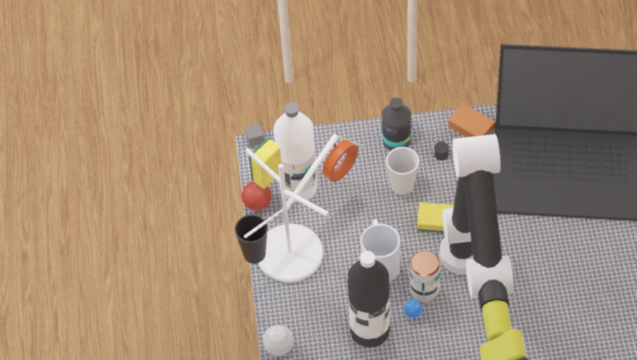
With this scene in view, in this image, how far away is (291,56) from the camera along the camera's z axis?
5246mm

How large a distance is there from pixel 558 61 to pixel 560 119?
151 mm

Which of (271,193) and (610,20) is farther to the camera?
(610,20)

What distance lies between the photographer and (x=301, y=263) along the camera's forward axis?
3891mm

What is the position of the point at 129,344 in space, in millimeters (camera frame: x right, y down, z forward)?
(-532, 465, 4849)

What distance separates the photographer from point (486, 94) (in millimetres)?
5284

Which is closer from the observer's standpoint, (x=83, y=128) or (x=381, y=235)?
(x=381, y=235)

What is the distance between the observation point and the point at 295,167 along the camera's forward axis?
12.736 feet

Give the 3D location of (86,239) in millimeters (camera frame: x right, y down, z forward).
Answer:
(-682, 175, 5050)

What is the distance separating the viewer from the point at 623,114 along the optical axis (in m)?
4.028

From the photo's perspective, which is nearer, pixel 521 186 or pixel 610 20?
pixel 521 186

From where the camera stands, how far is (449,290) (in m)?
3.853

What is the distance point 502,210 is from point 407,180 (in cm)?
23.0

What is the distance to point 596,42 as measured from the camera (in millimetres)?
5377

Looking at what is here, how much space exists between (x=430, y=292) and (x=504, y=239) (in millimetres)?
242

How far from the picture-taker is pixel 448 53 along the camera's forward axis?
537.7 cm

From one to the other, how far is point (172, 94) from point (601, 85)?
173.4cm
